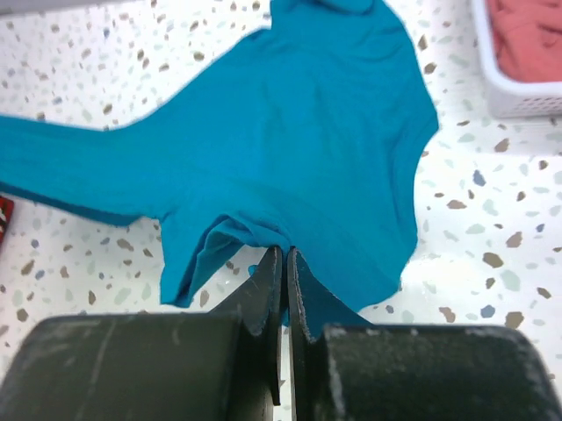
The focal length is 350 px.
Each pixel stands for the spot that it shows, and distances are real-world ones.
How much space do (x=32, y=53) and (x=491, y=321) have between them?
2.845ft

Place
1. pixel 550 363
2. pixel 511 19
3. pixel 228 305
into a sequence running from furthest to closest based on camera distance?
pixel 511 19
pixel 550 363
pixel 228 305

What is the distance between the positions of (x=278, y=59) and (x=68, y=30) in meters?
0.451

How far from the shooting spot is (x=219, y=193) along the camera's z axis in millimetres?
404

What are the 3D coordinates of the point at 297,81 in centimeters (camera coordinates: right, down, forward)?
(1.3, -18.6, 47.6)

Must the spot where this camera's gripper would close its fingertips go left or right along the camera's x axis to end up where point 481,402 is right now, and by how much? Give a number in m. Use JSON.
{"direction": "right", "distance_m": 0.018}

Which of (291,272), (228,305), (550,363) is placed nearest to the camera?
(228,305)

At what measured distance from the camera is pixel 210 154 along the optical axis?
44.6cm

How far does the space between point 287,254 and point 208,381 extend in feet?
0.352

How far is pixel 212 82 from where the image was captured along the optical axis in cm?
50.7

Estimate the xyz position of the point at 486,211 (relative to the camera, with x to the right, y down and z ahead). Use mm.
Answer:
(232, -5, 401)

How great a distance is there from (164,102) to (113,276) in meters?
0.279

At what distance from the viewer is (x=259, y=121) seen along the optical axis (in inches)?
18.01

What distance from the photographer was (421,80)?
0.458 meters

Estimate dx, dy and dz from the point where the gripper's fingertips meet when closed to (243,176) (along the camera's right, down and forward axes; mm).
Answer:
(-52, -65, 270)

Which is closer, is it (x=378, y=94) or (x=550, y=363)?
(x=550, y=363)

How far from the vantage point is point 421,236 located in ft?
1.335

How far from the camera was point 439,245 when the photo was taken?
0.400 m

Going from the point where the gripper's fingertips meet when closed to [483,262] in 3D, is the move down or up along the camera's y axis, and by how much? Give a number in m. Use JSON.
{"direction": "down", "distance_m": 0.035}

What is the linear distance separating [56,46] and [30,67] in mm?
62

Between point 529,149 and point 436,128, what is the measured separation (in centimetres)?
10.9

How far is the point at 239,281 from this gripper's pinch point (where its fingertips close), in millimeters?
297

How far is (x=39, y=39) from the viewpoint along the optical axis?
2.155 feet

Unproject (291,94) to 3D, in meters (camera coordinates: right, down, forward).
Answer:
(0.004, -0.166, 0.470)

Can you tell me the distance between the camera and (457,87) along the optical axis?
0.457m

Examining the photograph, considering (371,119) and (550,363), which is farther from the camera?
(371,119)

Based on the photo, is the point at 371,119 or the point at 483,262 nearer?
the point at 483,262
